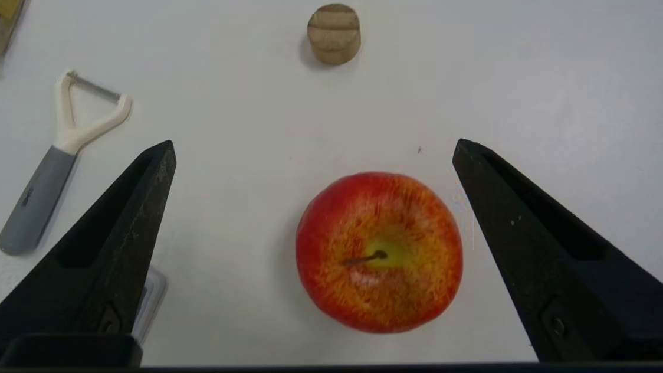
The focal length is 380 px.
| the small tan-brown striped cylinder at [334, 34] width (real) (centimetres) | 3.1 |
